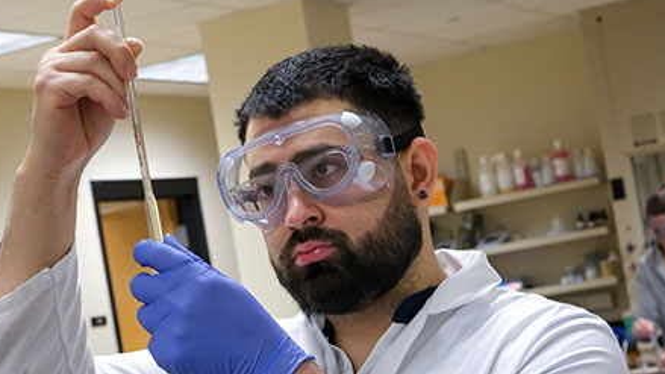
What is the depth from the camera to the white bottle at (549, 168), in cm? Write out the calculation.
Opposite edges: (546, 155), (549, 185)
Real size across the line of sight ≈ 22.2 cm
Size in pixels = √((549 − 546)² + (185 − 155)²) = 30 px
Focal length ≈ 1030 px
Depth = focal length × real size ÷ size in pixels = 1030 × 22.2 ÷ 30 = 762.2 cm
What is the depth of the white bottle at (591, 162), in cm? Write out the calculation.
Opposite edges: (588, 147), (592, 177)
Real size across the line of sight ≈ 22.1 cm
Size in pixels = √((592 − 588)² + (177 − 147)²) = 30 px
Depth = focal length × real size ÷ size in pixels = 1030 × 22.1 ÷ 30 = 758.8 cm
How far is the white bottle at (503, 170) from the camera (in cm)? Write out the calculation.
Opposite edges: (500, 152), (506, 192)
Real size across the line of sight ≈ 32.0 cm
Size in pixels = √((506 − 500)² + (192 − 152)²) = 40 px
Depth = focal length × real size ÷ size in pixels = 1030 × 32.0 ÷ 40 = 824.0 cm
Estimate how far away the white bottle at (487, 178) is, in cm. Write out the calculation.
Opposite edges: (481, 155), (489, 196)
Real size across the line of sight ≈ 32.3 cm
Size in pixels = √((489 − 481)² + (196 − 155)²) = 42 px
Depth = focal length × real size ÷ size in pixels = 1030 × 32.3 ÷ 42 = 792.1 cm
